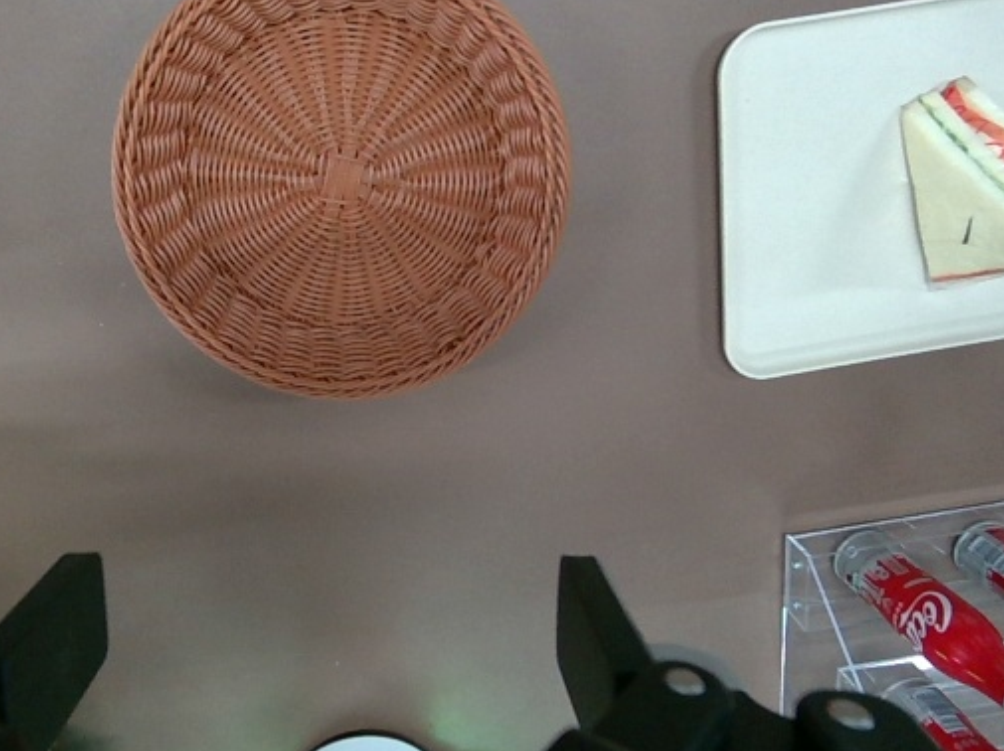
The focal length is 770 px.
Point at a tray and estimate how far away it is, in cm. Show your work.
Pixel: (808, 191)
Edge pixels: (870, 6), (878, 357)
Size in pixels = √((878 - 870)² + (357 - 6)²) = 351 px
Physical size ≈ 26.6 cm
Distance = focal length × physical size / size in pixels = 770 × 26.6 / 351 = 58.4 cm
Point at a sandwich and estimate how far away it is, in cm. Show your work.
Pixel: (963, 201)
Edge pixels: (953, 79), (985, 275)
Size in pixels = √((985 - 953)² + (275 - 79)²) = 199 px
Physical size ≈ 14.2 cm
Distance = focal length × physical size / size in pixels = 770 × 14.2 / 199 = 54.9 cm
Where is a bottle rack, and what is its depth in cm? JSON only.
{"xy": [820, 636], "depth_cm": 69.2}
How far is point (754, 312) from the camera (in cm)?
59.6
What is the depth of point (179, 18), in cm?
45.6
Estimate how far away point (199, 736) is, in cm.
68.8
